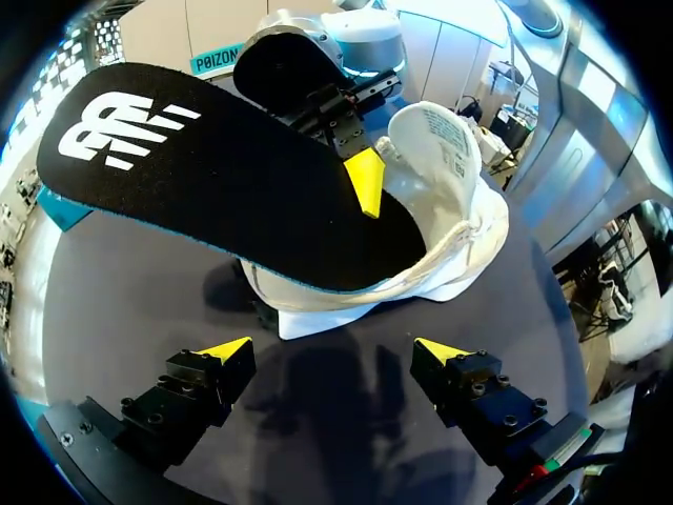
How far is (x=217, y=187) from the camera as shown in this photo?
6.6 cm

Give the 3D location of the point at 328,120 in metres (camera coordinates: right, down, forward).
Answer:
(-0.005, -0.104, 0.146)

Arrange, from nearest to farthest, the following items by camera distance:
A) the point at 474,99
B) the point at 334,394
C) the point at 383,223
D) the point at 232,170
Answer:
the point at 232,170 → the point at 383,223 → the point at 334,394 → the point at 474,99

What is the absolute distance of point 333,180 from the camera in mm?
113

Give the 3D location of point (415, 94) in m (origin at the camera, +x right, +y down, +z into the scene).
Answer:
(0.891, -1.793, 1.834)

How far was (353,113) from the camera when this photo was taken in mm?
136

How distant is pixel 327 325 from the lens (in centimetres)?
17.6

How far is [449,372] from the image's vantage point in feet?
0.230

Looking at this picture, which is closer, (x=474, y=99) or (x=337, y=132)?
(x=337, y=132)

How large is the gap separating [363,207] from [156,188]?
0.103 meters

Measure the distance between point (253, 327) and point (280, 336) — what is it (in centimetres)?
2.8

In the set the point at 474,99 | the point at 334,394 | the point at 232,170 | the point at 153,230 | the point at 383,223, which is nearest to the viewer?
the point at 232,170

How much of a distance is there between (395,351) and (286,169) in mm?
165

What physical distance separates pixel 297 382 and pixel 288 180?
153 mm

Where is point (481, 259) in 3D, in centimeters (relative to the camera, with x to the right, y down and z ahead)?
(13.4, 0.1, 17.2)

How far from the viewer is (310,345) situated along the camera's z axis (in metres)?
0.176

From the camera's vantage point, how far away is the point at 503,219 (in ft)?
0.604

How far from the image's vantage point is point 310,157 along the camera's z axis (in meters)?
0.103

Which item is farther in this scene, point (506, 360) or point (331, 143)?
point (506, 360)

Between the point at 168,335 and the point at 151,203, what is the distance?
0.606 feet

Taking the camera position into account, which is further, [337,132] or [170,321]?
[170,321]

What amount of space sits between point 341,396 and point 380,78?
25.2 cm

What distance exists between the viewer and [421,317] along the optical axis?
7.57 inches
